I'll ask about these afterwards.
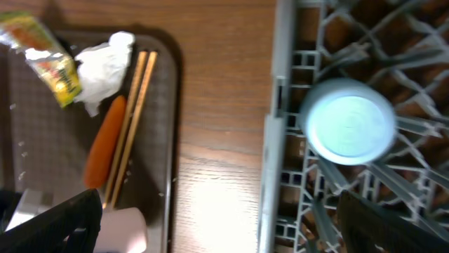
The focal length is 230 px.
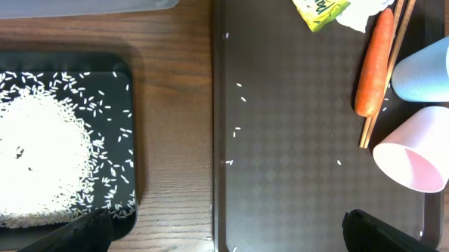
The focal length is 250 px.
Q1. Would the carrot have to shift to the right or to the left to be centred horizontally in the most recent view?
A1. Left

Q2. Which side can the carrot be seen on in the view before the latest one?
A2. Left

